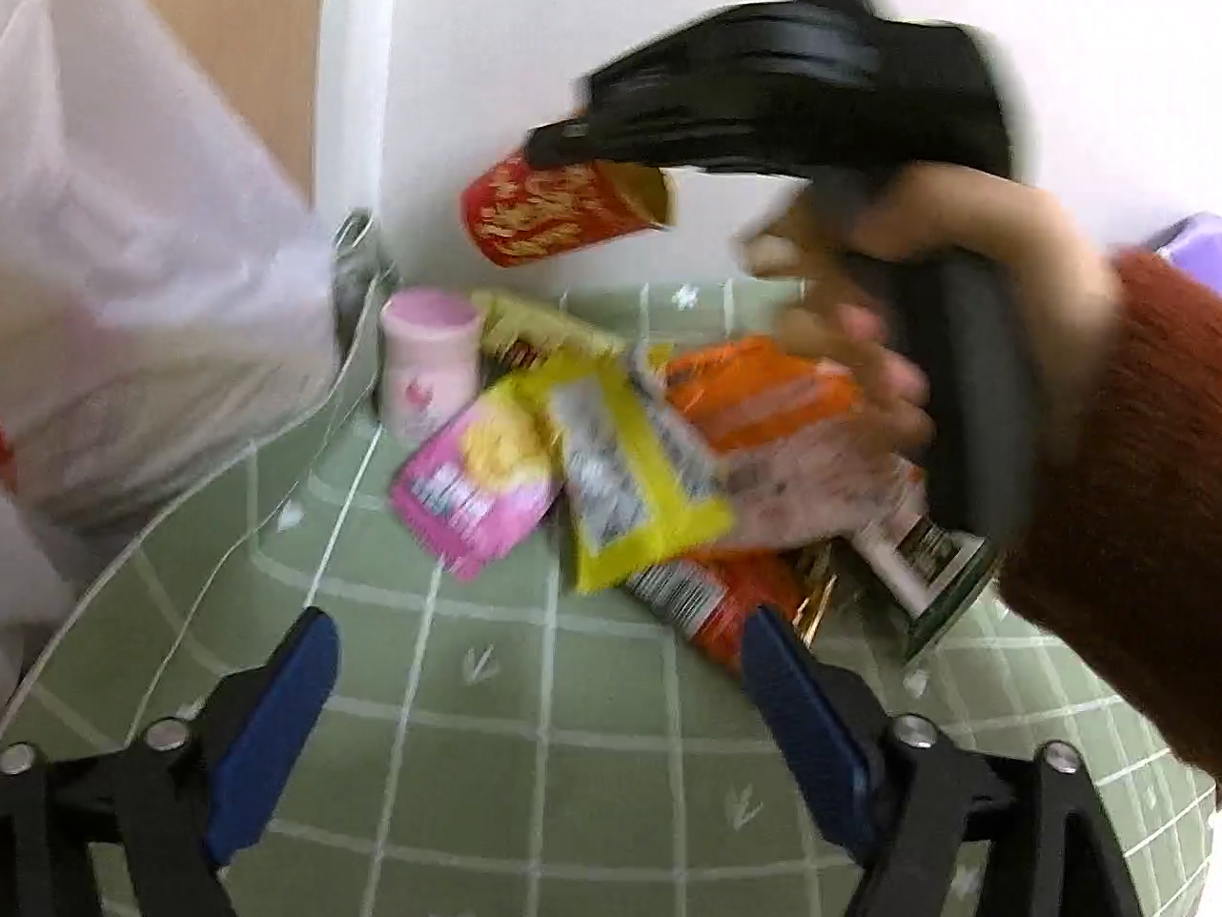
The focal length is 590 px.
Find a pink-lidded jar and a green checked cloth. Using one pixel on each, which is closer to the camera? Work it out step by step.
Pink-lidded jar: pixel (428, 327), depth ~ 27.3 cm
Green checked cloth: pixel (539, 830), depth ~ 14.9 cm
Comparison: 14.9 < 27.3
Closer to the camera: green checked cloth
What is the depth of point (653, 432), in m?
0.230
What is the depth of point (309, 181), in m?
0.271
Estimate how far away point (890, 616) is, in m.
0.231
